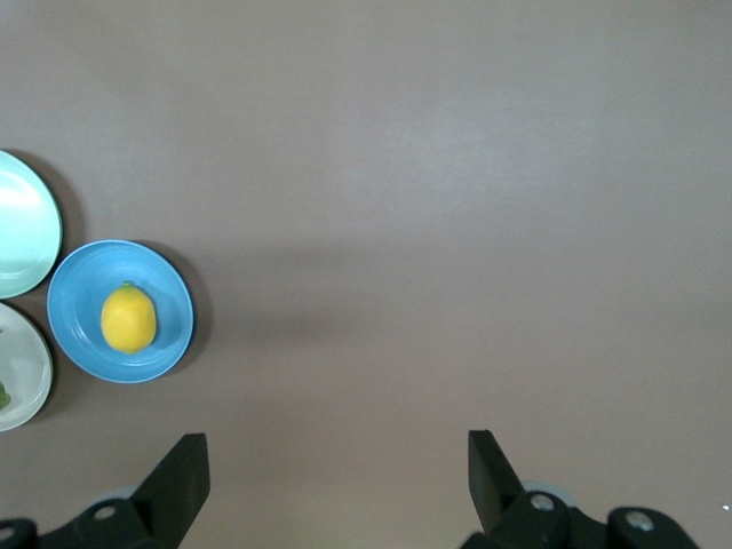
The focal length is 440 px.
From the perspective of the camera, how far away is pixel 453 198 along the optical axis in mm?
568

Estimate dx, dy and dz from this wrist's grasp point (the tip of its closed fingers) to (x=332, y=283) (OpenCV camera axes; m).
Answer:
(-0.038, -0.051, 0.429)

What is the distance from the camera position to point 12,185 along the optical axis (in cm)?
57.2

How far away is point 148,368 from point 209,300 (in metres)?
0.13

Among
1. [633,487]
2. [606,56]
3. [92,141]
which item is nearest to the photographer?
[606,56]

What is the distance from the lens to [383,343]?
1.983 ft

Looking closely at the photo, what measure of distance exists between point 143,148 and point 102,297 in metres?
0.21

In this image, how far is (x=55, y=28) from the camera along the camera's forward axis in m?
0.55

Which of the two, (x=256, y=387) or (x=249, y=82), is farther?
(x=256, y=387)

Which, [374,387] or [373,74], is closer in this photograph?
[373,74]

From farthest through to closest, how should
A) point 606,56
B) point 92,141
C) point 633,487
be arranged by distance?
1. point 633,487
2. point 92,141
3. point 606,56

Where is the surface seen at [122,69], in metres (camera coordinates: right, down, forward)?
(-0.310, -0.262, 0.553)

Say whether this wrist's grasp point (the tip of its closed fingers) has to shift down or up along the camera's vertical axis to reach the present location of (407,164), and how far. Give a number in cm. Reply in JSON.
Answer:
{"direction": "up", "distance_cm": 20.2}

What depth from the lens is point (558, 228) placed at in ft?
1.87

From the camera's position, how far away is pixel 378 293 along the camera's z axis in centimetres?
59.3

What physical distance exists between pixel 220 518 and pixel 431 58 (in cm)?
71.0

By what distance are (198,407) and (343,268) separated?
292 mm

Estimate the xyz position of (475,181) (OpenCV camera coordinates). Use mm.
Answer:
(136, -121, 563)

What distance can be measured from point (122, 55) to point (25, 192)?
0.22 metres

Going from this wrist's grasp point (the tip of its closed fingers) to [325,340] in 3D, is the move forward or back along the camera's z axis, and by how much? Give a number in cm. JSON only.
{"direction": "forward", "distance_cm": 44.3}

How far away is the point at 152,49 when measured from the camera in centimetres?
54.8

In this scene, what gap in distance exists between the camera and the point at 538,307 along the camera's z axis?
0.59m

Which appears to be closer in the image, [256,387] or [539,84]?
[539,84]

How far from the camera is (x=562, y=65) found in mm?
536

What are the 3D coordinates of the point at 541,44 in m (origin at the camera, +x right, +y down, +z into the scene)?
(0.210, -0.282, 0.533)

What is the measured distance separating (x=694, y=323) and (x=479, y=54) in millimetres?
451

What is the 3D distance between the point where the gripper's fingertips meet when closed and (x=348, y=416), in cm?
48.2
